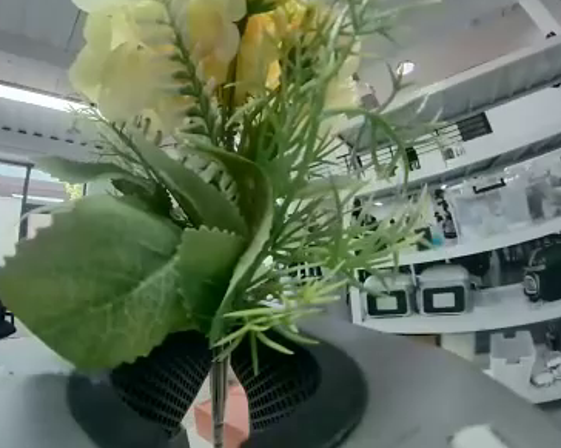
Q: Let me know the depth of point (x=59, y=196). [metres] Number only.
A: 2.46
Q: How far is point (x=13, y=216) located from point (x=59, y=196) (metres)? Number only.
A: 0.76
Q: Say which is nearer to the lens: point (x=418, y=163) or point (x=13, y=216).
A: point (x=418, y=163)
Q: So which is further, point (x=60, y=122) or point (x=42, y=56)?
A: point (x=60, y=122)
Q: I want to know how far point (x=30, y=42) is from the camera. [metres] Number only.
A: 0.78
